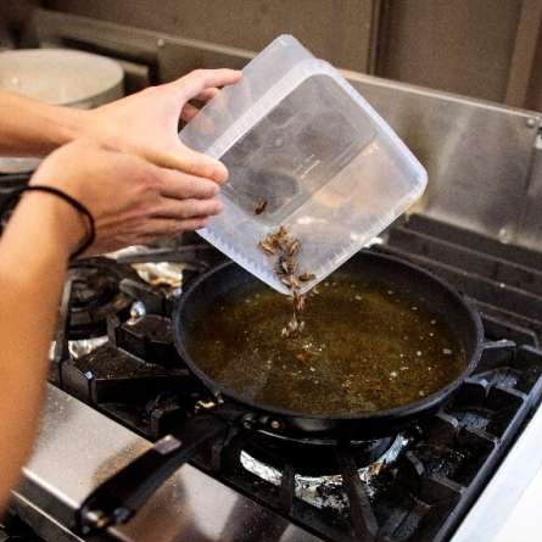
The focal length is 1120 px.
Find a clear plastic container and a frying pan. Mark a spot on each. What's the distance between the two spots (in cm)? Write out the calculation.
Clear plastic container: at (302, 165), depth ≈ 107.5 cm
Frying pan: at (273, 419), depth ≈ 95.6 cm
Offset in the image plane ≈ 23.7 cm
Depth offset = 107.5 − 95.6 = 11.9 cm
Straight-line distance = √(offset in the image plane² + depth offset²) = √(23.7² + 11.9²) = 26.5 cm
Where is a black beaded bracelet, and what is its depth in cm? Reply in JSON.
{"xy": [76, 208], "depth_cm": 84.6}
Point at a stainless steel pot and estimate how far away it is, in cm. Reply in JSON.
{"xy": [40, 83], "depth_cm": 157.5}
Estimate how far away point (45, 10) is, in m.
1.697
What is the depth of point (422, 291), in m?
1.175
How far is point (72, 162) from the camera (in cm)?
85.9
